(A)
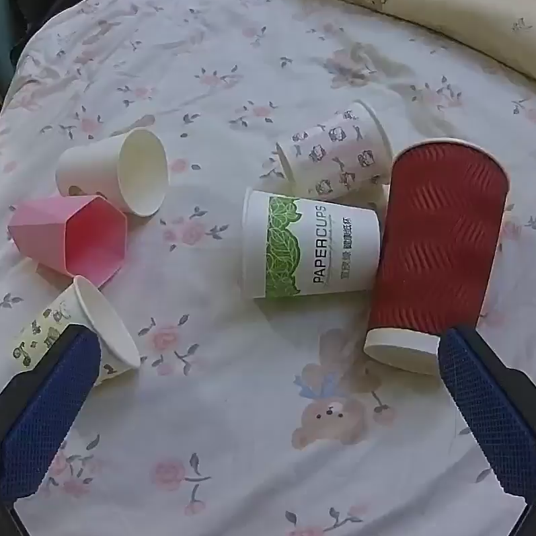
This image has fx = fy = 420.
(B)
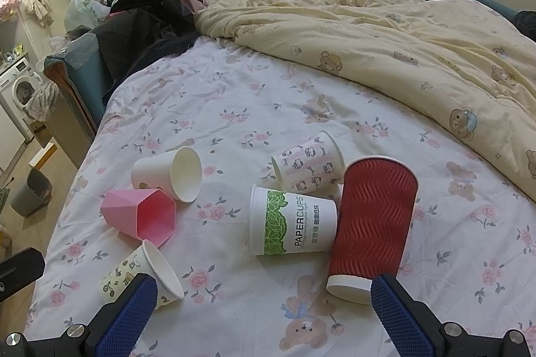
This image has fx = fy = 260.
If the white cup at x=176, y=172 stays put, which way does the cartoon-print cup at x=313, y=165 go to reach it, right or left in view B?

left

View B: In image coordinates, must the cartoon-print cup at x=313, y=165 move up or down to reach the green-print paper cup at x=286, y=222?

down

